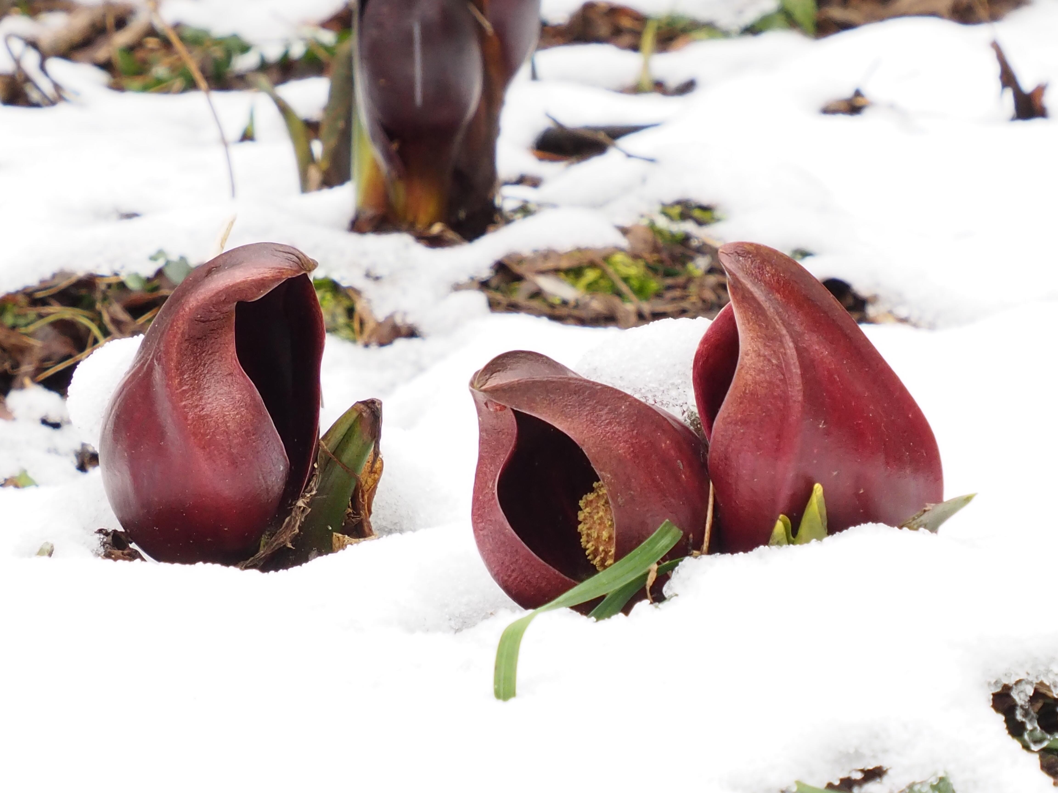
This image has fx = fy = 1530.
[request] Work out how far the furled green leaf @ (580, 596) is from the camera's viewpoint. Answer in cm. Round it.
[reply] 48 centimetres
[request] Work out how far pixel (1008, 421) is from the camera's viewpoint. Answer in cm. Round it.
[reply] 68 centimetres
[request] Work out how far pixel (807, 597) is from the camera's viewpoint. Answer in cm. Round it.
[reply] 48 centimetres
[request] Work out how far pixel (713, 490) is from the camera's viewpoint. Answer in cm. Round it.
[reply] 52 centimetres
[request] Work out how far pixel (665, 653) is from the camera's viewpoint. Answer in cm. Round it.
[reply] 47 centimetres
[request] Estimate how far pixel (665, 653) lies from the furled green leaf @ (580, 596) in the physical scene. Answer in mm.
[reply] 32 millimetres
